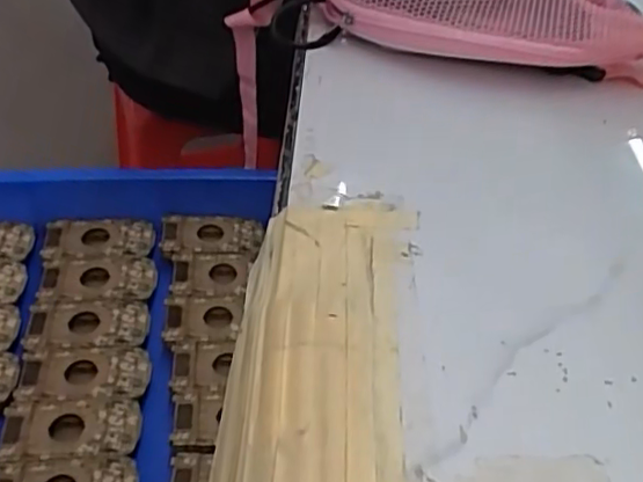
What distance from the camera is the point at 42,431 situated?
0.542 metres

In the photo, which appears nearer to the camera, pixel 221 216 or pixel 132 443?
pixel 132 443

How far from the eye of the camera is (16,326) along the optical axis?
60.8 cm

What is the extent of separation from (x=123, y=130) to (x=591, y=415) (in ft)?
3.293

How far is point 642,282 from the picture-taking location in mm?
370

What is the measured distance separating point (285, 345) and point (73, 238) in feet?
1.384

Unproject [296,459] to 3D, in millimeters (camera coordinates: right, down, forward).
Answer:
(-10, 87, 279)

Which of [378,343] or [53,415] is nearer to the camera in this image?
[378,343]

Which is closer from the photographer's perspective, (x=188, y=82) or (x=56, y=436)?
(x=56, y=436)

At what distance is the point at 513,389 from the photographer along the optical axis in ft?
1.033

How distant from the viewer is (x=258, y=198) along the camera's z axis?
694 millimetres

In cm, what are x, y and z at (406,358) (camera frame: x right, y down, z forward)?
(4.0, 5.6, 32.8)

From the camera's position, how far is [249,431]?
0.293 m

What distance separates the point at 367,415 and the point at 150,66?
670mm

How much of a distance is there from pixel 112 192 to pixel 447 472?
0.498 m

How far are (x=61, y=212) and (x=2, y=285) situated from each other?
0.292 ft

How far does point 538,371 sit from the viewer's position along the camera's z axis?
32.3cm

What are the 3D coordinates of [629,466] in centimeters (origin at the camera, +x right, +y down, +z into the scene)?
(13.1, 9.6, 28.8)

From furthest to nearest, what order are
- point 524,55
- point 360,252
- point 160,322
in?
point 160,322 > point 524,55 > point 360,252

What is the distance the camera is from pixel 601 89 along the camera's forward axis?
518 millimetres

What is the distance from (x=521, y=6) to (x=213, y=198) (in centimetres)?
33.4

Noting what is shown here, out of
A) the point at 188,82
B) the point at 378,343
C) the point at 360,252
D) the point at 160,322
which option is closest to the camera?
the point at 378,343

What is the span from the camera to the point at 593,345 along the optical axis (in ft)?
1.095
